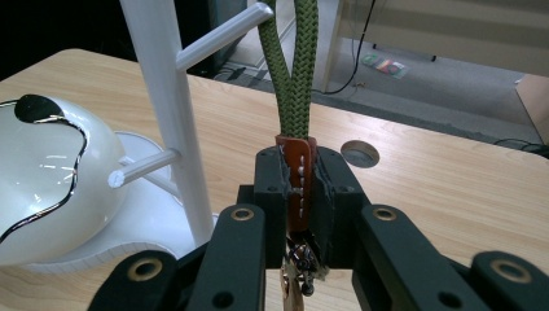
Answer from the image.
Can you tell how far point column 392, row 29 is from the camera? Answer in feet. Reply in plain English. -> Close to 4.2 ft.
Need depth of the white pole stand located at column 170, row 117 from the camera. Answer in feet. Reply in plain English. -> The white pole stand located at column 170, row 117 sits about 0.5 ft away.
